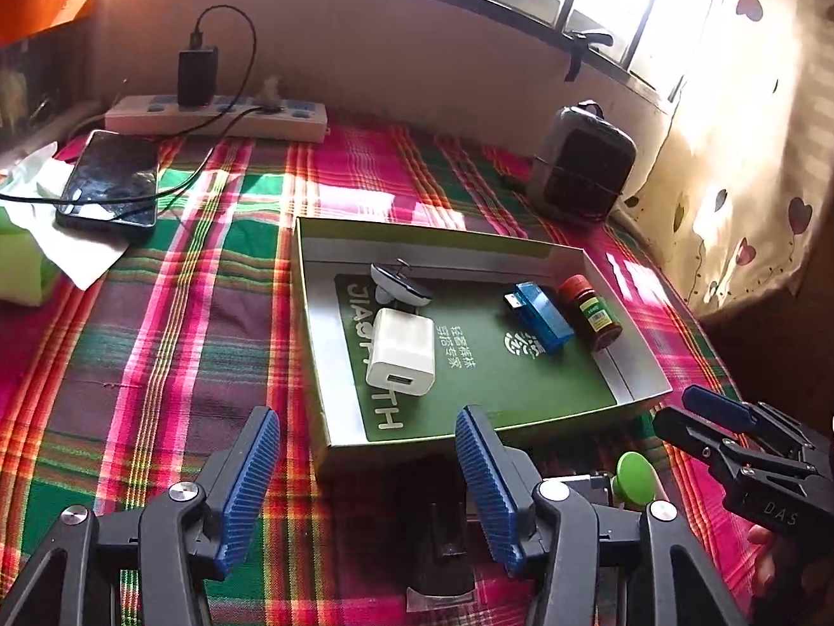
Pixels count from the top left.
**Question:** The plaid cloth located at (98, 396) stays where it is. Does the white USB charger block located at (402, 362) need to be moved left or right to reach it?
**Answer:** left

**Question:** For the smartphone to reach the plaid cloth located at (98, 396), which depth direction relative to the camera is needed: farther or closer?
**Answer:** closer

**Question:** To move the white USB charger block located at (402, 362) onto the spot where the smartphone located at (116, 166) is, which way and how far in camera left/right, up/down and forward/back? Give it in mm.
**Answer:** 224 to the left; 145 up; 69 forward

**Question:** To drag the white USB charger block located at (402, 362) across to the white power strip, does it go up or down in the image?
**Answer:** up

**Question:** In this wrist-camera image, is the white power strip closer to the camera than the white USB charger block located at (402, 362) or farther from it?
**Answer:** farther

**Question:** Someone wants to drag the white power strip to the white USB charger block located at (402, 362). Do they drag it right or left in the picture?
**Answer:** right

**Question:** Compared with 20 mm, is the white USB charger block located at (402, 362) wider?
**Answer:** Yes

